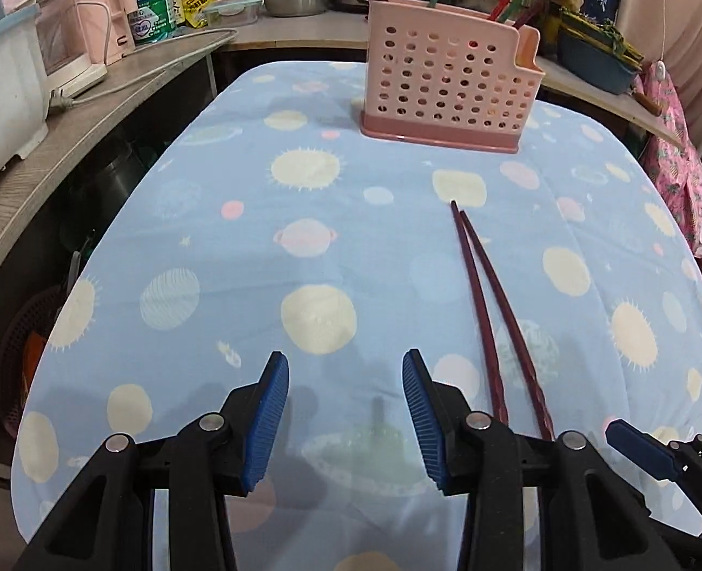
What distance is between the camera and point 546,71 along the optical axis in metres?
0.496

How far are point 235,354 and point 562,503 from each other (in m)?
0.177

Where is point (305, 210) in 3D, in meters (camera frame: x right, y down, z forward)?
(-0.035, -0.058, 0.251)

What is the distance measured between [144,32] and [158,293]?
74.8cm

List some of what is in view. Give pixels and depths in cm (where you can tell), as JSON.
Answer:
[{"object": "curved counter", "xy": [19, 174]}, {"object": "chopsticks", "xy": [479, 301], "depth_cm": 21.1}, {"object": "holder", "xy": [448, 81], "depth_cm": 26.5}]

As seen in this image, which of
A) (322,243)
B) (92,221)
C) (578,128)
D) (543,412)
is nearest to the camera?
(543,412)

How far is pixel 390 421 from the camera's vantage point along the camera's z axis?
170 mm

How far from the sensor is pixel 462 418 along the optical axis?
0.081 meters

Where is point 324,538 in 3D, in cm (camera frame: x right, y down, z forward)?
(-1.3, 12.8, 13.2)

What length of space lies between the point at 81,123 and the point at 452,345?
0.447m

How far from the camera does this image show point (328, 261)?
8.87 inches

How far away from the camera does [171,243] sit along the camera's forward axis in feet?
0.748

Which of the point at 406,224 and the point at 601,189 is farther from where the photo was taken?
the point at 601,189

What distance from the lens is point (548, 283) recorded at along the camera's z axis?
225 millimetres

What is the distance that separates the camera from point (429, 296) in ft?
0.704

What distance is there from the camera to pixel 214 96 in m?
0.568

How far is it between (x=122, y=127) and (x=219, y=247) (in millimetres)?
442

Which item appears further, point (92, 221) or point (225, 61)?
point (225, 61)
